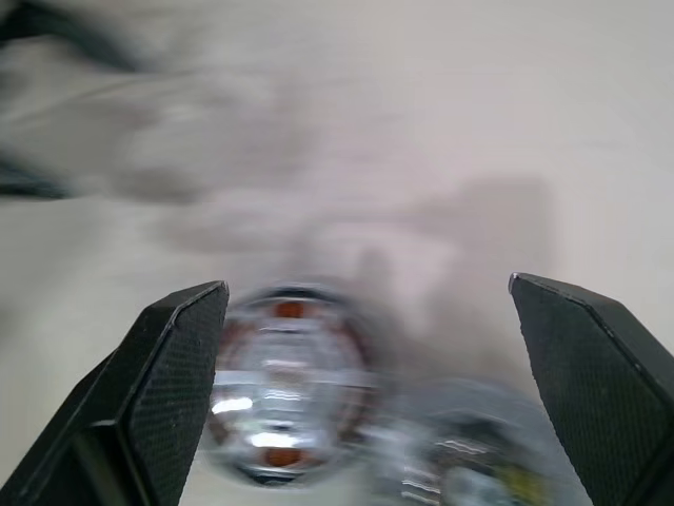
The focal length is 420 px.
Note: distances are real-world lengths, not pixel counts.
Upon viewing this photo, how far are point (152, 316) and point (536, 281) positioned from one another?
0.081 meters

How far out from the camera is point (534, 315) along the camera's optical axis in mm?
93

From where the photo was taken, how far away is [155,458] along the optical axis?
0.212 feet

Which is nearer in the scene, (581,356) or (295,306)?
(581,356)

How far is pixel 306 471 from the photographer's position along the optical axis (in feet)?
0.572

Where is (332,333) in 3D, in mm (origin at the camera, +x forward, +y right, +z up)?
(196, 0, -38)

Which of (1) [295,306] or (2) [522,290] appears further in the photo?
(1) [295,306]

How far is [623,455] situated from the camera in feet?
0.209

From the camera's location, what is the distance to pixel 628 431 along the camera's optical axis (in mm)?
63

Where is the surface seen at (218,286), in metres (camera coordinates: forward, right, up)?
(0.101, -0.028, -0.008)

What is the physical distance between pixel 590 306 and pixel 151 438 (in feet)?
0.255

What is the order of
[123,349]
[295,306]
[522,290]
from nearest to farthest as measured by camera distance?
[123,349] < [522,290] < [295,306]

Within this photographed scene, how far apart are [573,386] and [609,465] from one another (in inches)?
0.55

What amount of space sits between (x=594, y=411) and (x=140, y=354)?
0.251ft

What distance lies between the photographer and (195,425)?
0.082 m

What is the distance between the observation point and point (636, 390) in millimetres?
62

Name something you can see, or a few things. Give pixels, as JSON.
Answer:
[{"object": "housing", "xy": [281, 380]}]

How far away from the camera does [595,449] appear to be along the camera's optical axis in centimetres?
7.0
